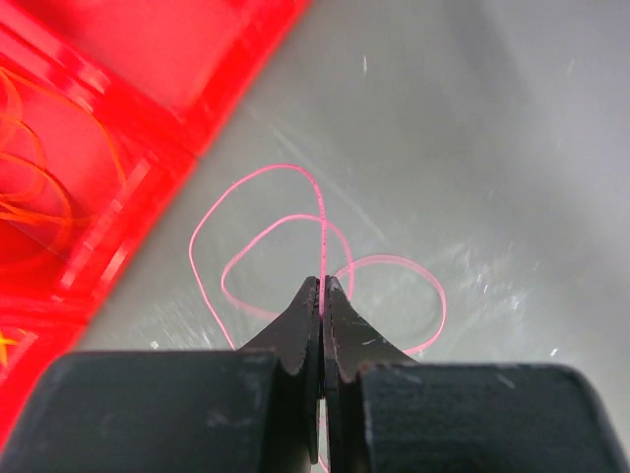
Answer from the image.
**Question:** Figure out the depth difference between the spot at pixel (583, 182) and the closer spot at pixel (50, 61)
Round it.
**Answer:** around 4 inches

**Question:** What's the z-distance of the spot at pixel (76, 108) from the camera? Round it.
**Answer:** around 10 inches

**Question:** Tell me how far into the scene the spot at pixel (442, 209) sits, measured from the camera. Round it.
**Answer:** around 10 inches

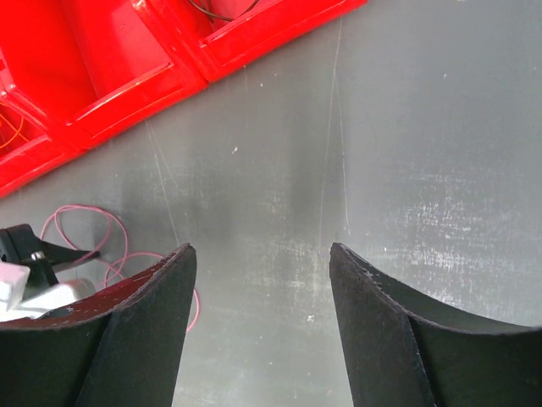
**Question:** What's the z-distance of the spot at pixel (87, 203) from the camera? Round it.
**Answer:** around 12 inches

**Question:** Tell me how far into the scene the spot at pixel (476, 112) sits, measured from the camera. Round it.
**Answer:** around 9 inches

